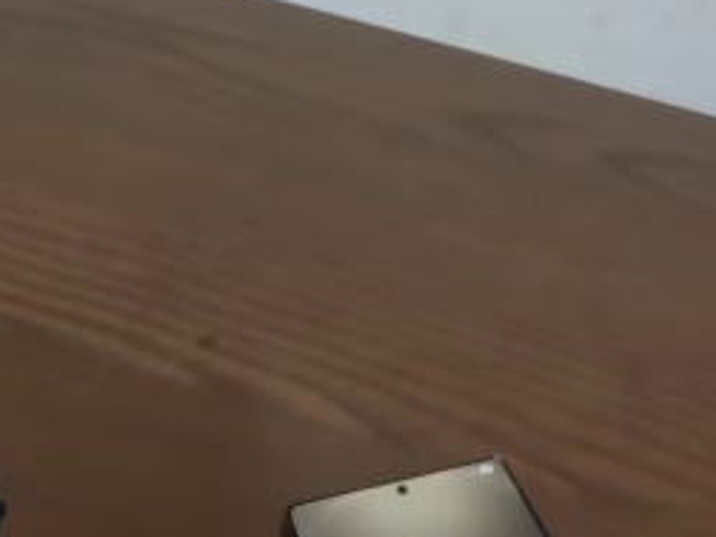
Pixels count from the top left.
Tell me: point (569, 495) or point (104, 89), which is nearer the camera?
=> Point (569, 495)
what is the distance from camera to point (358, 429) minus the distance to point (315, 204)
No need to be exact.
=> -10 centimeters
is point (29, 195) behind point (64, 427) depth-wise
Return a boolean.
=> True
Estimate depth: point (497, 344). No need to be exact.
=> 37 centimeters
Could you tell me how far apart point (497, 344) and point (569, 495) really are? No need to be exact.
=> 7 centimeters
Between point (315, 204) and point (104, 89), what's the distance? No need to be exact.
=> 14 centimeters
